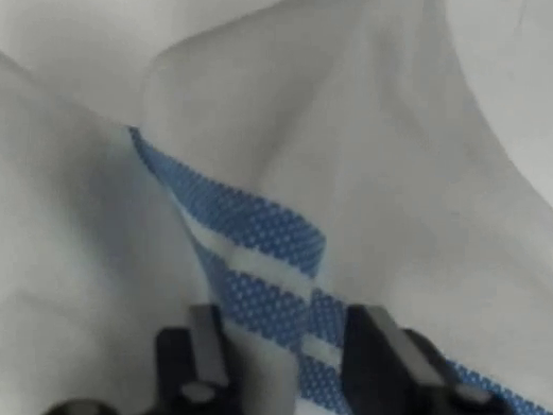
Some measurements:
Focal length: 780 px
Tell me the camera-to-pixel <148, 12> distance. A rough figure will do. 44 cm
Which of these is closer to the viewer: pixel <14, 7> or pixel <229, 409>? pixel <229, 409>
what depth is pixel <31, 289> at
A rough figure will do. 16 cm
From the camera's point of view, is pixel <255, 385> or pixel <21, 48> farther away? pixel <21, 48>
